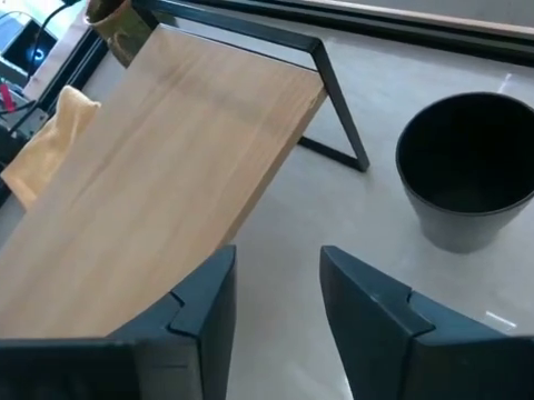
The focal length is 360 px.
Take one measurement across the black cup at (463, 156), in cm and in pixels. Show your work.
True span ≈ 7.8 cm
Endpoints: (419, 112), (519, 212)
Apparent span = sqrt((519 - 419)^2 + (212 - 112)^2) = 141 px
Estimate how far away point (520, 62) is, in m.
0.33
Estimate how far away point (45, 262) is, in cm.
29.5
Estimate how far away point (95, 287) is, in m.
0.26
